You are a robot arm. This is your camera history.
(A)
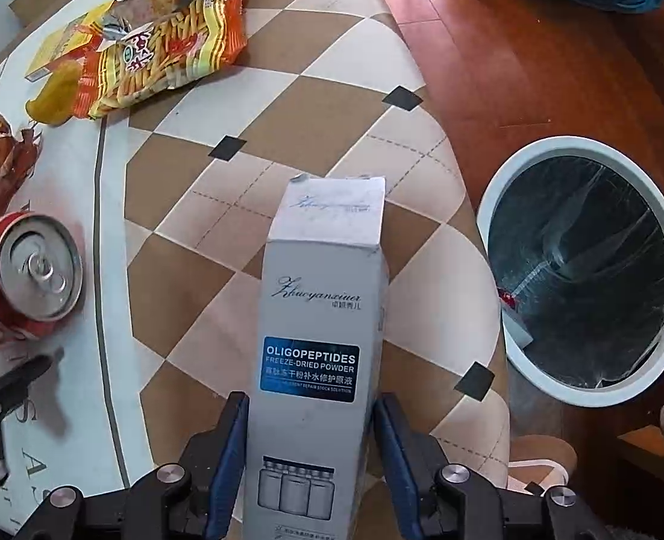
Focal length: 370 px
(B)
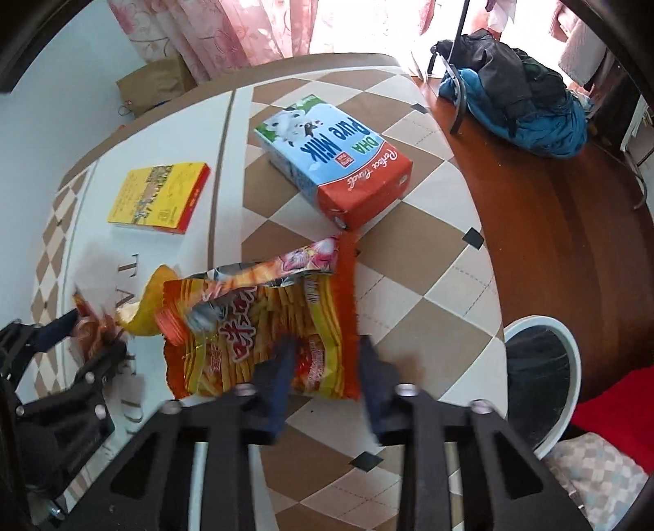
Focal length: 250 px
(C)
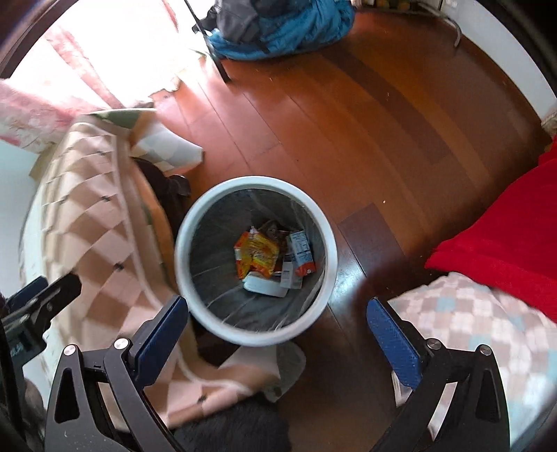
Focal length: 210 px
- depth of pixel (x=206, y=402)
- around 7.9 in
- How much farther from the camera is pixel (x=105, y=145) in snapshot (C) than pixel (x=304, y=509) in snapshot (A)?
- 8.6 in
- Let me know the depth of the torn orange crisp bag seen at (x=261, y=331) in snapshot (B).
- around 4.4 in
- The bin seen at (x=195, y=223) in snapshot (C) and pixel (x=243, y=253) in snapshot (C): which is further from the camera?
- pixel (x=243, y=253) in snapshot (C)
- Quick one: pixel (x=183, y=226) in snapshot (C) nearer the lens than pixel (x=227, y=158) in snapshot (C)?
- yes
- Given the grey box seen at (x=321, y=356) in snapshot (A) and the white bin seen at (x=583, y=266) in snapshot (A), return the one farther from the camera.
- the white bin
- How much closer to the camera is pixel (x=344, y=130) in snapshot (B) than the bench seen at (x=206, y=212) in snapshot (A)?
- 1.3 in
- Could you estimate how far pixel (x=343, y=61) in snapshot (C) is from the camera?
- around 23.6 in
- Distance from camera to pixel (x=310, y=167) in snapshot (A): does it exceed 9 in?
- no
